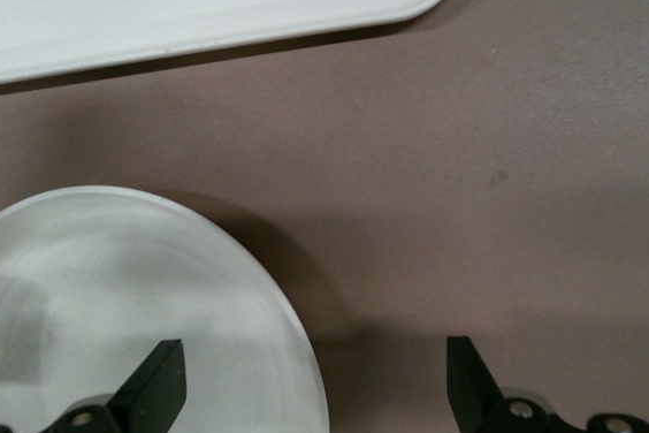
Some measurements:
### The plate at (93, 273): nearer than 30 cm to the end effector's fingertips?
Yes.

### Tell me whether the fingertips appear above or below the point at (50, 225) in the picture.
Below.

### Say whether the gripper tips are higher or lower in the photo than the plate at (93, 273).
Lower.

